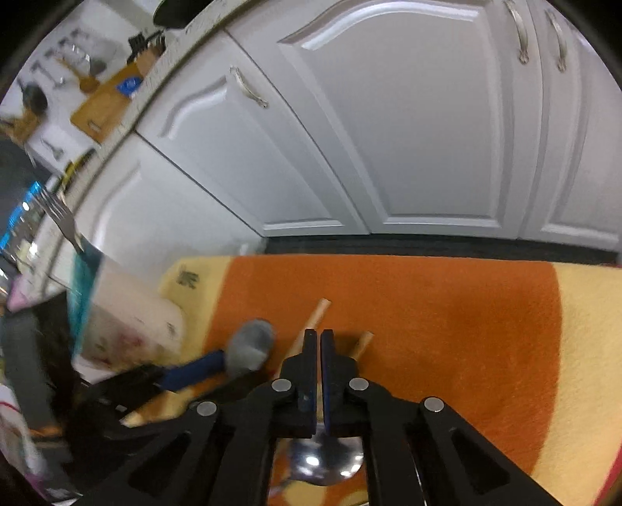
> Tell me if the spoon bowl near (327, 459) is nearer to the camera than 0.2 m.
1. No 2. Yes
2
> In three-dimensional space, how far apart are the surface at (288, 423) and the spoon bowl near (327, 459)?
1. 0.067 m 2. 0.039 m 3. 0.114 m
1
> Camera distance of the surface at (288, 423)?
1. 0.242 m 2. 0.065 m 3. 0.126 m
2
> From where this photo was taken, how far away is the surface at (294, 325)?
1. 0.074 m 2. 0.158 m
2
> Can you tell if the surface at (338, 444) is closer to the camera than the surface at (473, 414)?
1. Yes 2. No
2
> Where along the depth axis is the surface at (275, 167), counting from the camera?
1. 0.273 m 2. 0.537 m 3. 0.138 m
2
